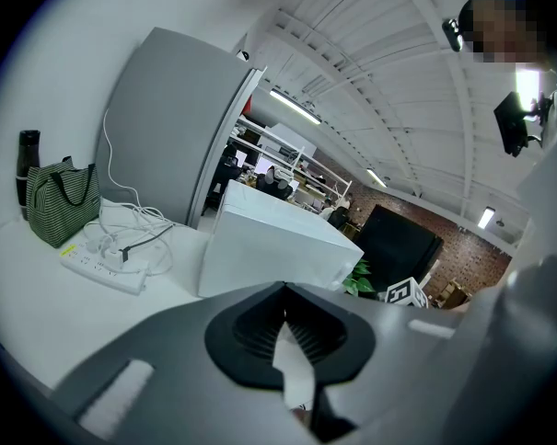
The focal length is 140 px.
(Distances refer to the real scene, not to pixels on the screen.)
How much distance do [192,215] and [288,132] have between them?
13.831 feet

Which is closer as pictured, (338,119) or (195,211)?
(195,211)

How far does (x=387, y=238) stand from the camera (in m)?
0.573

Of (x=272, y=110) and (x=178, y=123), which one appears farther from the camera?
(x=272, y=110)

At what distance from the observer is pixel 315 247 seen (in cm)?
32.9

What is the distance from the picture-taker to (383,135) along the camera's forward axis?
1.950 metres

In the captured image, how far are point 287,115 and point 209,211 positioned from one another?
3.068m

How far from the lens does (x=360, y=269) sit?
586 millimetres

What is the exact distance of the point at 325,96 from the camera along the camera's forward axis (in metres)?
2.012

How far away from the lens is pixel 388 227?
0.582 m

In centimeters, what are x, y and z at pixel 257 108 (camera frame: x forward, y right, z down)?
(289.0, -55.2, -290.3)

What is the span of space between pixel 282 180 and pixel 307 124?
2.774 m

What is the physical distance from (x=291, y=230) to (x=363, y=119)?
3140 mm

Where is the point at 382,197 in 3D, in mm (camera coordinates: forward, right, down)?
(4229, 3716, -883)

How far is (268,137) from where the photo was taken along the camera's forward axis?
3.064 metres

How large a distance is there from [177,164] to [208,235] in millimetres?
324

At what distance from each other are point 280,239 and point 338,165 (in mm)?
4897

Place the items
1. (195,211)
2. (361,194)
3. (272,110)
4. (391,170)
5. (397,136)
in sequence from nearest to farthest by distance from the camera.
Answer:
(195,211) → (397,136) → (272,110) → (391,170) → (361,194)

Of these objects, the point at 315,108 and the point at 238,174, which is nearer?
the point at 238,174

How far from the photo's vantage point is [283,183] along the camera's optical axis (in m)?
1.671

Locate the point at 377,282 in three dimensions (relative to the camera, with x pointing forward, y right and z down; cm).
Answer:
(55.2, 47.1, 29.3)

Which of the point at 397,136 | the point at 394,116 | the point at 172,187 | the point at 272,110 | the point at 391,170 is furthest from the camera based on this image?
the point at 391,170

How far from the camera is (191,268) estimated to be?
365 millimetres
